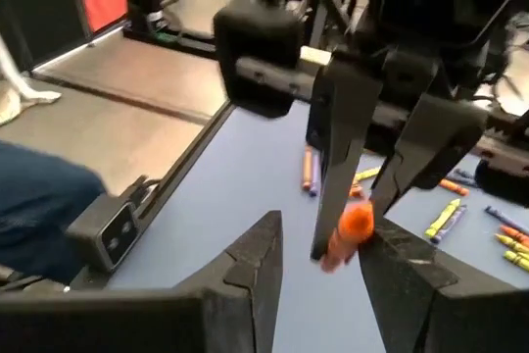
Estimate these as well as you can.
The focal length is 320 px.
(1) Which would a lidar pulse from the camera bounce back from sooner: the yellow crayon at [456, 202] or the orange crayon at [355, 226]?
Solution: the orange crayon
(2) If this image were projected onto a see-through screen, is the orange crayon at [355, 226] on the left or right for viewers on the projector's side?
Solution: right
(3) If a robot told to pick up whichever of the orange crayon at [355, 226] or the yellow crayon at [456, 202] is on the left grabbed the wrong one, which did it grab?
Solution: the yellow crayon
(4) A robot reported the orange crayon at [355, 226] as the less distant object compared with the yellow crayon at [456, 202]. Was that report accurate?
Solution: yes
